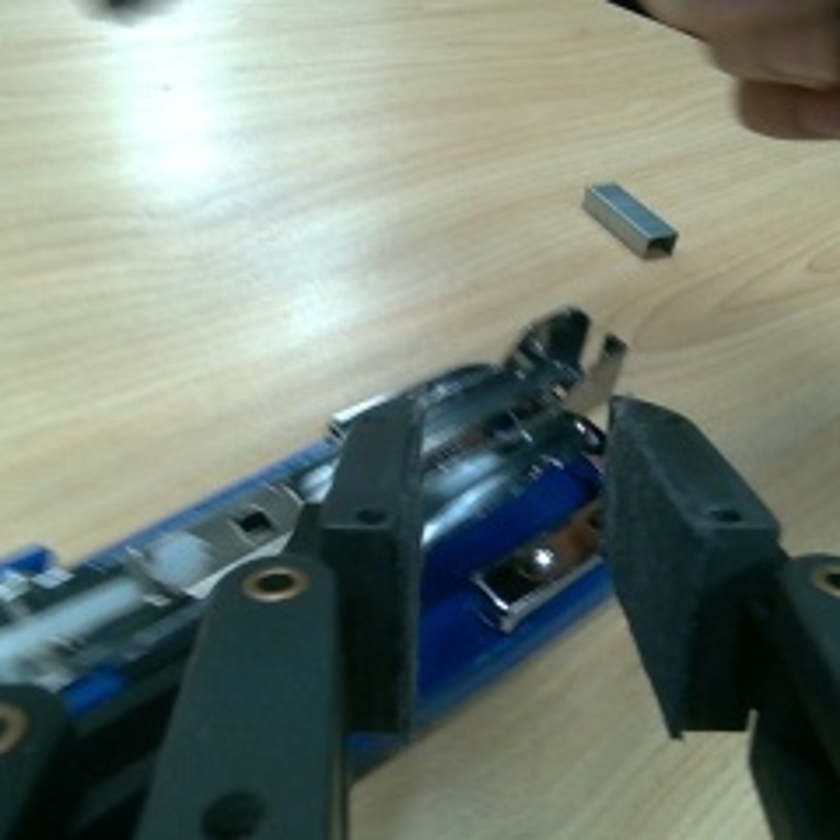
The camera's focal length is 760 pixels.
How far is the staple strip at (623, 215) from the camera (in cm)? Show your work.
Real size ≈ 3.7 cm
Endpoints: (588, 187), (670, 253)
Size in the image = √((670 - 588)² + (253 - 187)²) = 105 px
Distance = focal length · real size / size in the image = 760 · 3.7 / 105 = 26.8 cm
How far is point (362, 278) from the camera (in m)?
0.216
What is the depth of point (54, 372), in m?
0.174
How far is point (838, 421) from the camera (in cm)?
19.3
